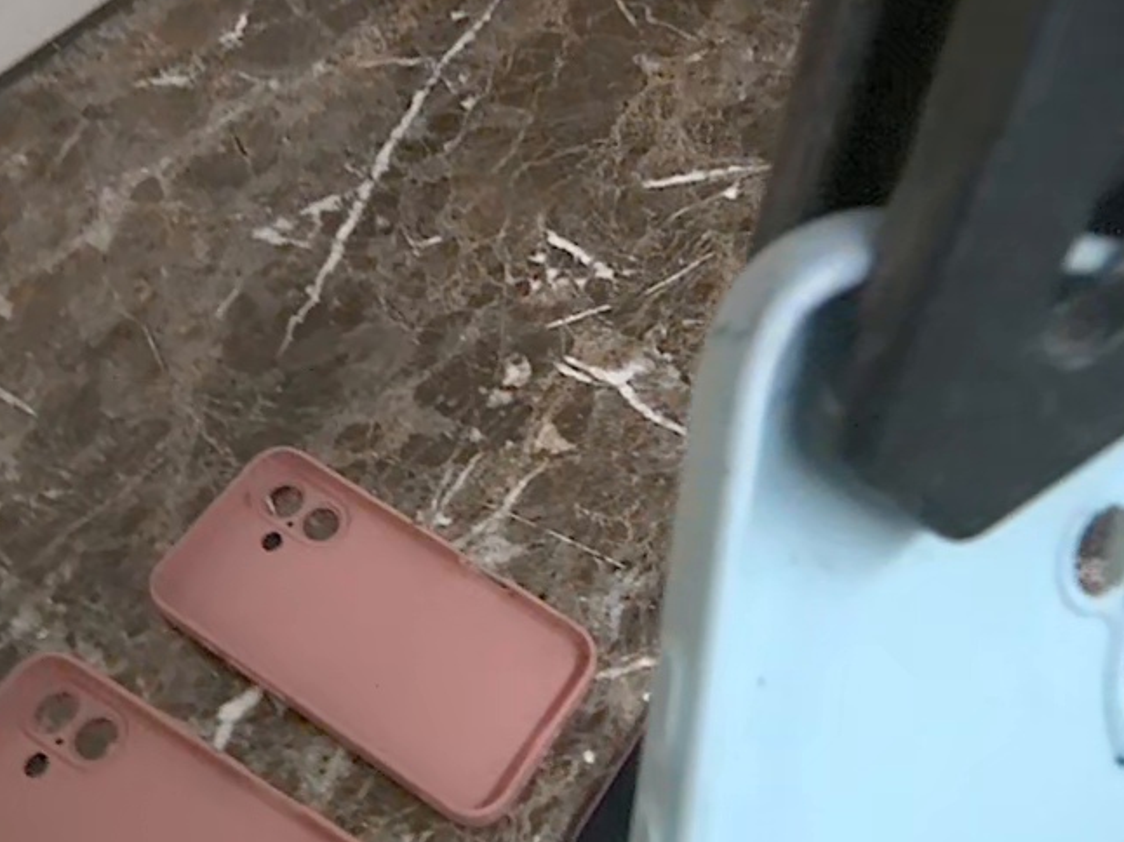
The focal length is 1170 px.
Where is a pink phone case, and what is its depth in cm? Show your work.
Pixel: (307, 585)
Opposite edges: (204, 515), (547, 744)
Span in pixels = sqrt((547 - 204)^2 + (744 - 515)^2) = 412 px
Physical span ≈ 15.0 cm
Depth = focal length * physical span / span in pixels = 1170 * 15.0 / 412 = 42.6 cm
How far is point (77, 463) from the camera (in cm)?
45.0
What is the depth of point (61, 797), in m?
0.37
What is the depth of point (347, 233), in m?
0.53
